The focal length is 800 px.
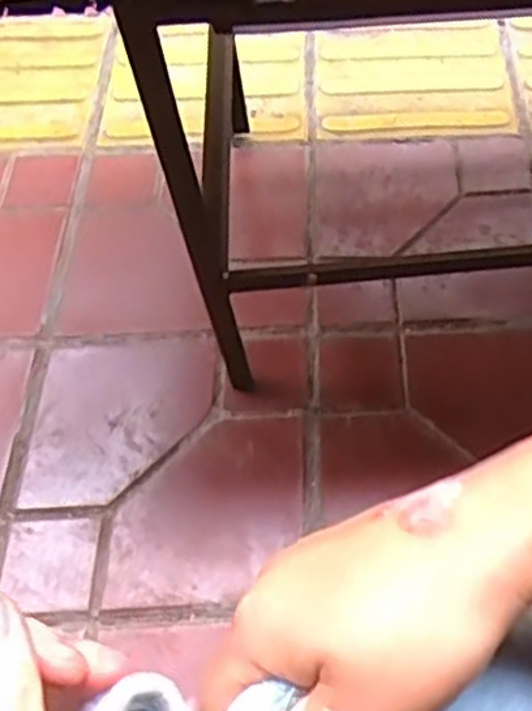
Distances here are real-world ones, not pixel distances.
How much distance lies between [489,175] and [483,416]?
35.8 centimetres

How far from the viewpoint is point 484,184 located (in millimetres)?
1051

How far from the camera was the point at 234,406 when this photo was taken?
0.919m

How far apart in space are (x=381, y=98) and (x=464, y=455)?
565mm

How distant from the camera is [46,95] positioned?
3.991 feet

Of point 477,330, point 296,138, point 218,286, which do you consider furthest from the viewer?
point 296,138

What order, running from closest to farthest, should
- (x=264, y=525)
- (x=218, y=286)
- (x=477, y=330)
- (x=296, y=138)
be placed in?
(x=218, y=286), (x=264, y=525), (x=477, y=330), (x=296, y=138)

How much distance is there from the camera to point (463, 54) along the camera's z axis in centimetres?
117.5

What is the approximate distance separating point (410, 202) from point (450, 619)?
2.830 ft

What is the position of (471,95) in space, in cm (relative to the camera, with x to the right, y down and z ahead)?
(30.0, -38.1, 112.0)

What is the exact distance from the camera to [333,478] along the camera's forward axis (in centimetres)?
86.1

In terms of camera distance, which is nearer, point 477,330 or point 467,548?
point 467,548

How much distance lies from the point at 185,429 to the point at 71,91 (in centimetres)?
59.8

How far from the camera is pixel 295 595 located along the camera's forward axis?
282mm

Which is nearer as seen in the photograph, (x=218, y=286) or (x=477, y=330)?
(x=218, y=286)

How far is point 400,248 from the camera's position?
101.5 cm

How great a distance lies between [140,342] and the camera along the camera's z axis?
3.230 ft

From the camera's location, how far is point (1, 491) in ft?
2.993

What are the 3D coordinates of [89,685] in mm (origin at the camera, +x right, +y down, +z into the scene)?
(-52, 99, 274)

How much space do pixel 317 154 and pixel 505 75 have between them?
0.330 metres

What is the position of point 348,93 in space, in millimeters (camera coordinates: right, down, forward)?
(121, -388, 1151)

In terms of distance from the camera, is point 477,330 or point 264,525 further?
point 477,330

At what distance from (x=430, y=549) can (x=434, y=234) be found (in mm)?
789
